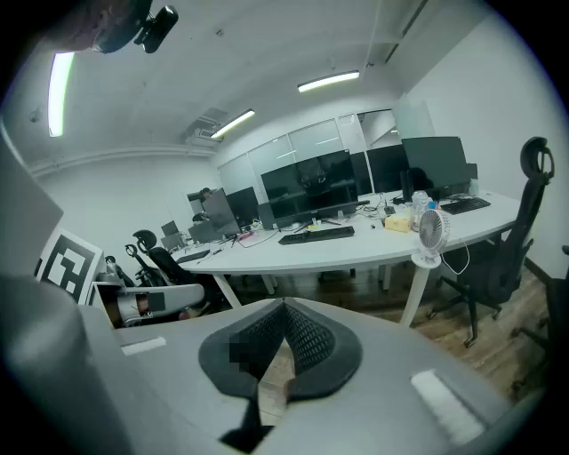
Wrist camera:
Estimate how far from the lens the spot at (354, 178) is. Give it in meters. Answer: ~0.78 m
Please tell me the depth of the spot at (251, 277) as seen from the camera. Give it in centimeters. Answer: ~195 cm
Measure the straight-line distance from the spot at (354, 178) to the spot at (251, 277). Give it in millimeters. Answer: ~1848 mm
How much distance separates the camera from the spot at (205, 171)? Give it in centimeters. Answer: ~361 cm
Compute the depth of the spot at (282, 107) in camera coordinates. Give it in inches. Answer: ~106 in
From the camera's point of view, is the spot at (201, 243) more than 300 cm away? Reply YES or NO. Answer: NO
